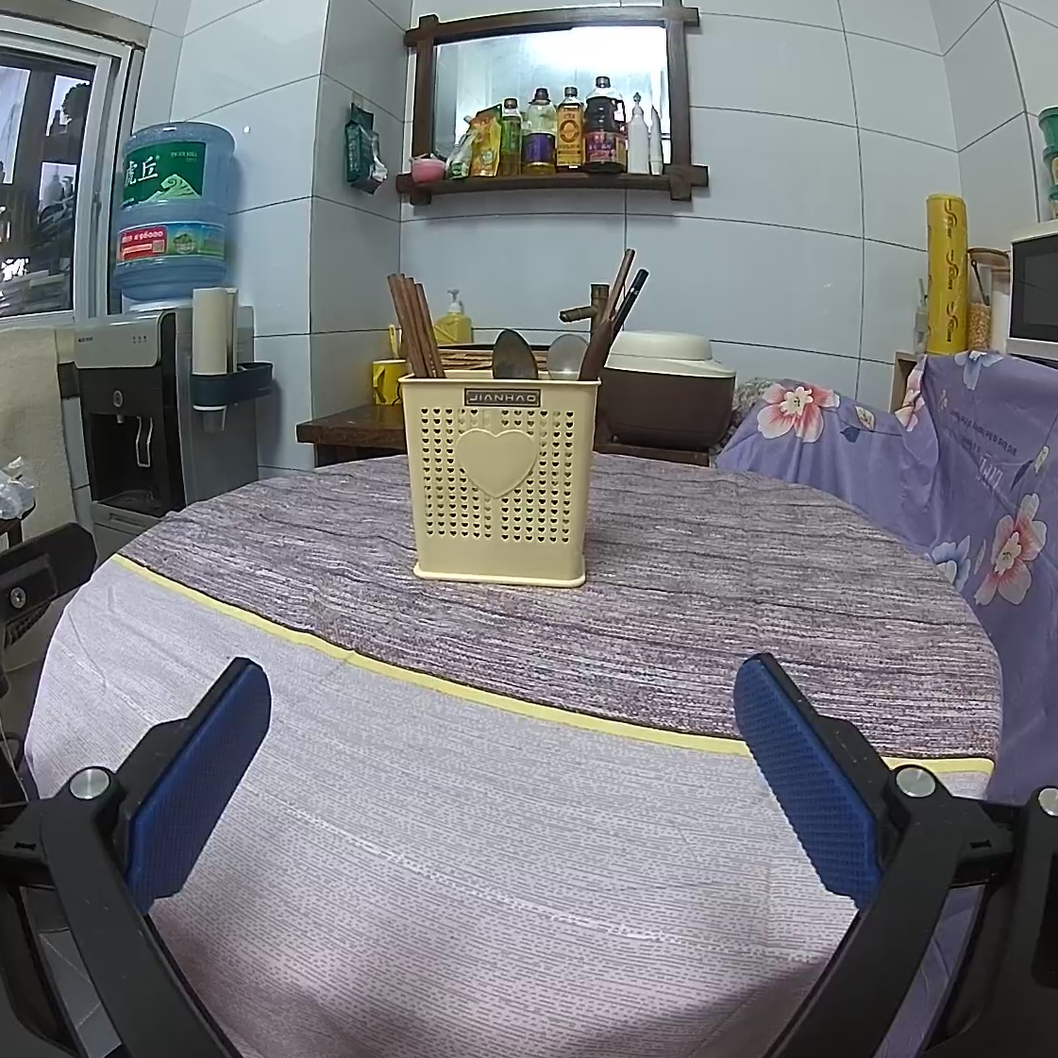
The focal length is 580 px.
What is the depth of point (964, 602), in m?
0.36
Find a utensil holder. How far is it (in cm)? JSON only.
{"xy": [497, 454], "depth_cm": 40.9}
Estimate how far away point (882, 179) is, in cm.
102.4
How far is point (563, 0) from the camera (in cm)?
111.0
